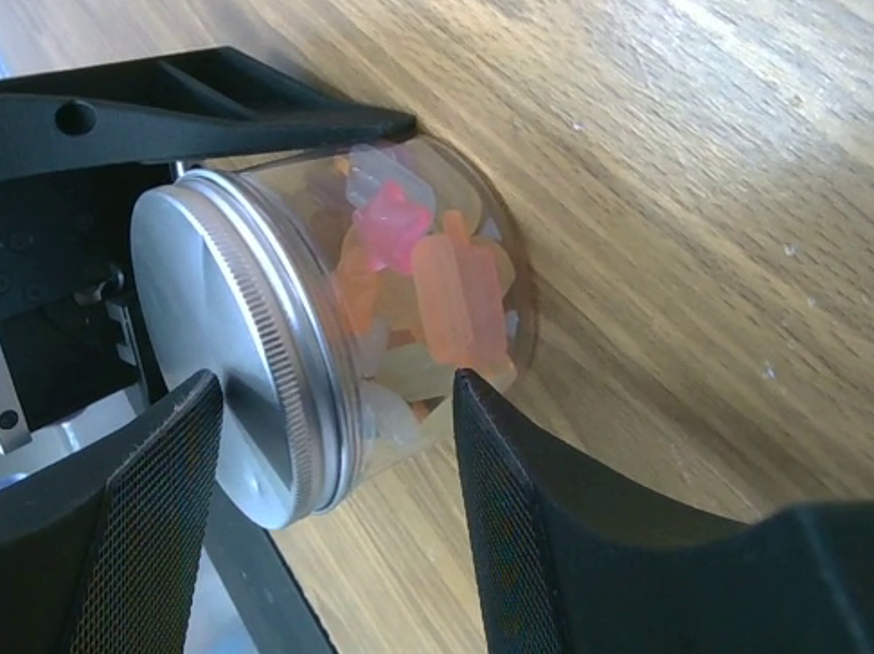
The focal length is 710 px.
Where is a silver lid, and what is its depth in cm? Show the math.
Position in the image: (227, 308)
Edge pixels: (190, 171), (294, 519)
Size in pixels = sqrt((294 - 190)^2 + (519 - 171)^2) = 363 px
True size ≈ 7.5 cm
Depth = focal length * true size / size in pixels = 710 * 7.5 / 363 = 14.7 cm
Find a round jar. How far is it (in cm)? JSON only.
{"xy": [331, 281], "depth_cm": 13.5}
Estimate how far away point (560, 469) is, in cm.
9.0
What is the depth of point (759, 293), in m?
0.119
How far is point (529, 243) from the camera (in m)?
0.159
